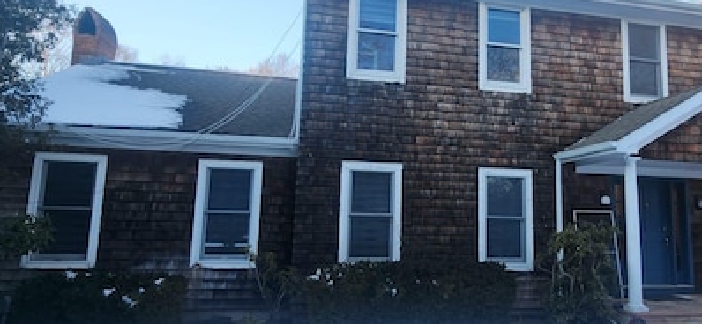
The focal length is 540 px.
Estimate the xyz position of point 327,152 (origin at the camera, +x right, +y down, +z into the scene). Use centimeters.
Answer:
(-32, -15, 822)

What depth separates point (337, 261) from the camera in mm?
8009

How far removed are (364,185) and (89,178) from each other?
12.9 feet

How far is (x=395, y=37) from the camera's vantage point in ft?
28.2

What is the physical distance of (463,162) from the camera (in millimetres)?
8359

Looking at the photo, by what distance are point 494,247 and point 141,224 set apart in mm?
5221

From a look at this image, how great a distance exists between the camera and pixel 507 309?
7530 millimetres

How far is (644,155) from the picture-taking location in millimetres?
7254

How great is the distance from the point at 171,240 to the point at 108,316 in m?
1.29

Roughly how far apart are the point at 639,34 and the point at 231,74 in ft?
27.5

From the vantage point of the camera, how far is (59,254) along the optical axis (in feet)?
27.2

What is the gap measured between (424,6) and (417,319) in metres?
4.83

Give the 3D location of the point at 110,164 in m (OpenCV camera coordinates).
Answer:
(-3.39, 0.04, 8.37)

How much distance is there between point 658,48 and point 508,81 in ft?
9.77

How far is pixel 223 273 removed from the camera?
321 inches

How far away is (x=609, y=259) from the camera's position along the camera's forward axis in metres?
7.53

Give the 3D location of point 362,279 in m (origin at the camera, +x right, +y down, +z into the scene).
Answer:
(0.18, 1.56, 7.31)

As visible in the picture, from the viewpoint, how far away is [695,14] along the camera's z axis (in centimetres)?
888
